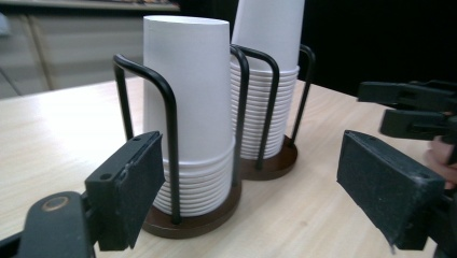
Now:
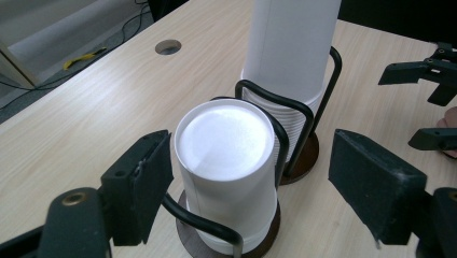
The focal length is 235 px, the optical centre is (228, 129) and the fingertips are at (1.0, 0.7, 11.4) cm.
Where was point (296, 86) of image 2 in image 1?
[270, 49]
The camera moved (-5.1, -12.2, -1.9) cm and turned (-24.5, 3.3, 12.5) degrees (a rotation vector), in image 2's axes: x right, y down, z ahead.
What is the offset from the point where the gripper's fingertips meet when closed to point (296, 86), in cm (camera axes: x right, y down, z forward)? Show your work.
Same point in image 1: (270, 49)
Lens distortion: small
With the camera's turn undone = (270, 49) rotated by (24.5, -3.3, -12.5) degrees = (230, -99)
Shift in y = -99 - 86 = -185 px
Pixels from centre = -99 - 129 = -228 px
Depth = (focal length * move down - pixels from centre * move ahead) / shift = (235 * (-12.2) - (-228) * (-1.9)) / (-185) = (-2867 - 433.2) / (-185) = -3300.2 / (-185) = 17.8 cm
Right of the camera = (x - centre x) * depth / focal length = (296 - 228) * 17.8 / 235 = 5.2 cm
Down from the camera = (y - centre y) * depth / focal length = (86 - 129) * 17.8 / 235 = -3.3 cm
From the fingertips = (right, down, depth) - fingertips = (5.2, -3.3, 17.8) - (1.0, 0.7, 11.4) = (4.2, -4.0, 6.4) cm
Is that point where the fingertips would close? no
